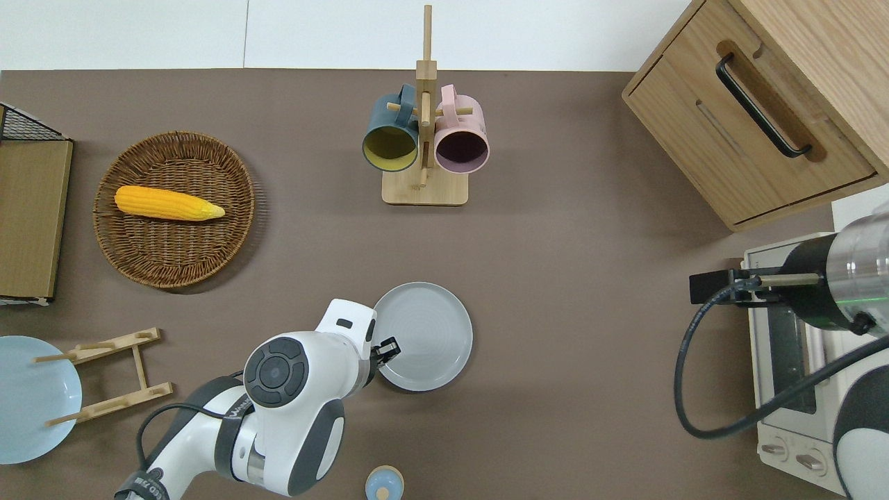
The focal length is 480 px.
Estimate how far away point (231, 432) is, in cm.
51.6
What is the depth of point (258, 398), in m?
0.482
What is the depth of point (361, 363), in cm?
61.7
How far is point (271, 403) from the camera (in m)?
0.479
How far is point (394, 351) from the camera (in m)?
0.742
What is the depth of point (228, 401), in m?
0.538
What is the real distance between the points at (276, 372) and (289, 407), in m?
0.037
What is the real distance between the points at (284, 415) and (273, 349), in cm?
6.7
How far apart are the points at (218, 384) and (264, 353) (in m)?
0.110
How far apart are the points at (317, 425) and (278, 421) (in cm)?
4.4
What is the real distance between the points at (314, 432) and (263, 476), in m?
0.067
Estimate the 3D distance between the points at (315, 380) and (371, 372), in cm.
19.1
